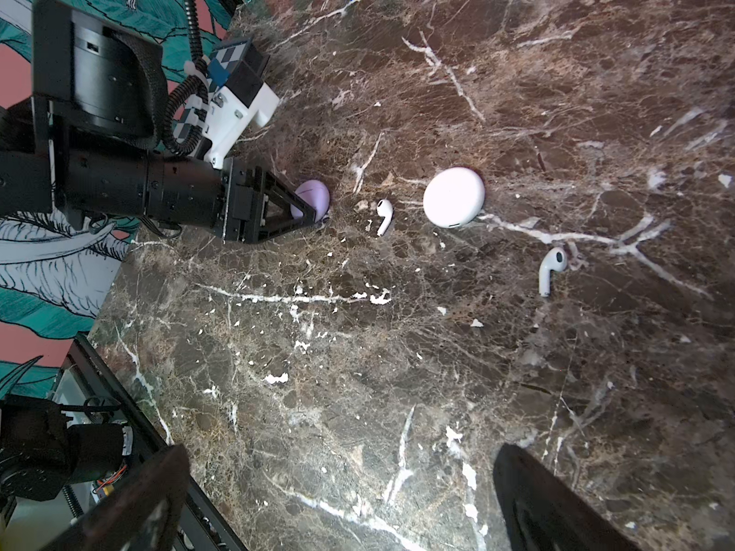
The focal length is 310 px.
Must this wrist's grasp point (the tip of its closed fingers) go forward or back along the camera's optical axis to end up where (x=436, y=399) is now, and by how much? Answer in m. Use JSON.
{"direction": "forward", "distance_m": 0.151}

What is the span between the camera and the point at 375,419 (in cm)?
25.8

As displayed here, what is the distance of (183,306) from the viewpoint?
427 millimetres

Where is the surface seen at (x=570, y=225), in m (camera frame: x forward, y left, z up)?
(0.241, -0.146, 0.033)

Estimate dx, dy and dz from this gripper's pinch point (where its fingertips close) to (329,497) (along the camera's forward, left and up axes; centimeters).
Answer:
(16.2, 2.3, -12.3)

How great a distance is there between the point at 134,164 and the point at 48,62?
6.7 centimetres

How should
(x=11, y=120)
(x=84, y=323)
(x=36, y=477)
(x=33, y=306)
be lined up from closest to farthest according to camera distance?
(x=11, y=120)
(x=36, y=477)
(x=33, y=306)
(x=84, y=323)

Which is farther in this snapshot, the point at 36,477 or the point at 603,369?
the point at 36,477

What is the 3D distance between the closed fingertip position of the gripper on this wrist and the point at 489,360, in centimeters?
17.5

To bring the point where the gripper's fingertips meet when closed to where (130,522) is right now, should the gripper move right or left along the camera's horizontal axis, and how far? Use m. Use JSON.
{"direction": "left", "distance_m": 0.043}

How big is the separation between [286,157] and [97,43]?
0.248 m

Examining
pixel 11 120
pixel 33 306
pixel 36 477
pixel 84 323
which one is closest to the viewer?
pixel 11 120

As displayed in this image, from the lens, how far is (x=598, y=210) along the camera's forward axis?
0.237 meters

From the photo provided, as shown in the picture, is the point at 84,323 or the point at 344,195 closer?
the point at 344,195

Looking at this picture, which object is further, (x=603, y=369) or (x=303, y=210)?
(x=303, y=210)

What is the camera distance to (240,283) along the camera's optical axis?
1.262 feet

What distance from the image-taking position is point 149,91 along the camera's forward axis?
205mm

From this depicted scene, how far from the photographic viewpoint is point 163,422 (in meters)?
0.371

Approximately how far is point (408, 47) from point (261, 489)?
475 mm

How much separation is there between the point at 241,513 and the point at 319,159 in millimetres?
373

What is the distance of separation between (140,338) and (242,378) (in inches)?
9.62

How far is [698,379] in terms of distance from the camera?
189 millimetres

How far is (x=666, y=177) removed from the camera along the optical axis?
0.742 feet

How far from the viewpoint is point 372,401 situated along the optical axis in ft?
0.866

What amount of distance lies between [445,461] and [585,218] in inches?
7.58

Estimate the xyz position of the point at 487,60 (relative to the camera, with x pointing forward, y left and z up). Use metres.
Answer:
(0.318, -0.113, 0.194)

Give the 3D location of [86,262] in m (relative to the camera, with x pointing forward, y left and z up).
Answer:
(0.548, 0.547, 0.024)
